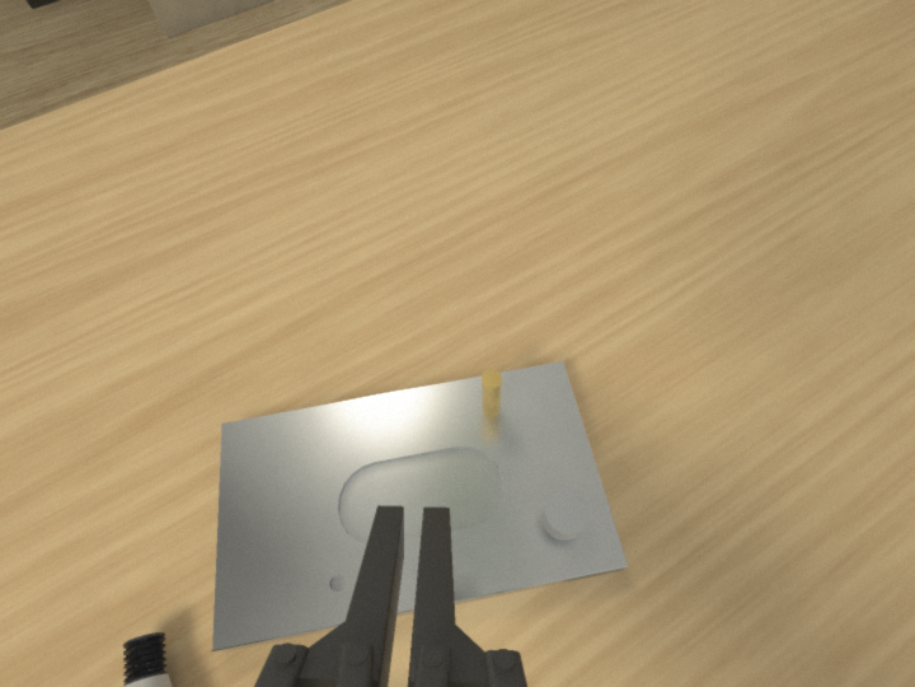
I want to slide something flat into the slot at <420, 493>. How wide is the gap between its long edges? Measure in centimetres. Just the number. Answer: 4.1
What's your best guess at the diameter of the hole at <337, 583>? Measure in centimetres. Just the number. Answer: 0.7
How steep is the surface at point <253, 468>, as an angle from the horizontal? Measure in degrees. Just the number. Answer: 0
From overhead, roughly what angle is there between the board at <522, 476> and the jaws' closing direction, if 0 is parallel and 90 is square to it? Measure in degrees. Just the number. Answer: 12
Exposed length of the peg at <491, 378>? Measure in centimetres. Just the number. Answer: 3.7
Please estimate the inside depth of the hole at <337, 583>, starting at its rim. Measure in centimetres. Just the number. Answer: 0.3
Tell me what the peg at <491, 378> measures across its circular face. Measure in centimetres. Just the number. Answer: 1.0
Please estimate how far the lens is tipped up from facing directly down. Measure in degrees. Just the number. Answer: 30
